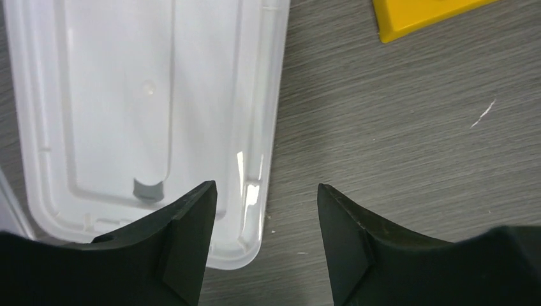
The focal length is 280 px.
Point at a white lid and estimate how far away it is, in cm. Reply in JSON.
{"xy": [147, 108], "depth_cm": 23.0}
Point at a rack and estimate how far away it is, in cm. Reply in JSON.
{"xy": [421, 16], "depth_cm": 18.0}
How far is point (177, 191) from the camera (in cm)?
24.5
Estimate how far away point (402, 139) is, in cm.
21.5
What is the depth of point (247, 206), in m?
0.23
